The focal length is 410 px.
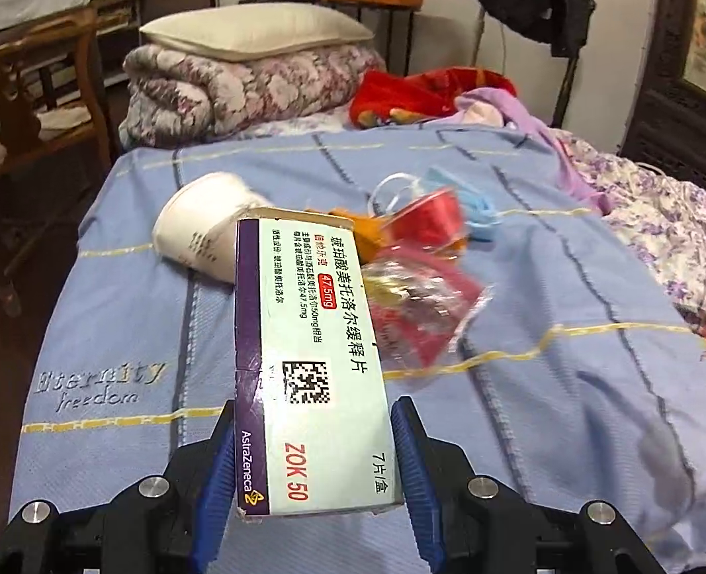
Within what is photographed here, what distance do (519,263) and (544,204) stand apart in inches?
4.88

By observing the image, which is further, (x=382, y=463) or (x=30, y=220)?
(x=30, y=220)

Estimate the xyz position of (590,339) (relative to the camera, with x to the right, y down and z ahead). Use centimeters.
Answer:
(16.4, 3.4, 24.4)

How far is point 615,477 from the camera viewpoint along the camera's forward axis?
0.555ft

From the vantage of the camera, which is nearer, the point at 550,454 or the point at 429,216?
the point at 550,454

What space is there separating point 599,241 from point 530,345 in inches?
7.44

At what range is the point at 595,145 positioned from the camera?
132.6 cm

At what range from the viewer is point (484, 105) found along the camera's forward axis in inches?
27.88

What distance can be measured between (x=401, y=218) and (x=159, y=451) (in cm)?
18.0

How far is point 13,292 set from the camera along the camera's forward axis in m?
0.819

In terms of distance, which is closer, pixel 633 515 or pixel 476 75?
pixel 633 515

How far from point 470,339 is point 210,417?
0.502 ft

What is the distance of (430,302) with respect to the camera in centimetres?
20.6

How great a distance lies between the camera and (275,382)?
108 mm

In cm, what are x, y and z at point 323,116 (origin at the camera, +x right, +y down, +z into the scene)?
(-7.6, -47.4, 106.0)

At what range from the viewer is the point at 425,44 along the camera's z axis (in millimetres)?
1499

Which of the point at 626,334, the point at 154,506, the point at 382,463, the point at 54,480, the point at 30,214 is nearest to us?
the point at 154,506

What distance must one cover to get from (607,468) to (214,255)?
0.868ft

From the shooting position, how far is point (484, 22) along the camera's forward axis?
117.4cm

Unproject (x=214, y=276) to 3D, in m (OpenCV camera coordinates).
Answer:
(-0.089, -0.007, 0.253)

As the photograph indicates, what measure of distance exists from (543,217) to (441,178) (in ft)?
0.398

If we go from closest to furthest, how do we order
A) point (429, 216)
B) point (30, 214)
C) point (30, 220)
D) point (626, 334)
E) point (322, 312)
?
1. point (322, 312)
2. point (429, 216)
3. point (626, 334)
4. point (30, 220)
5. point (30, 214)

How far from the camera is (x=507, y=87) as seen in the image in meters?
0.964
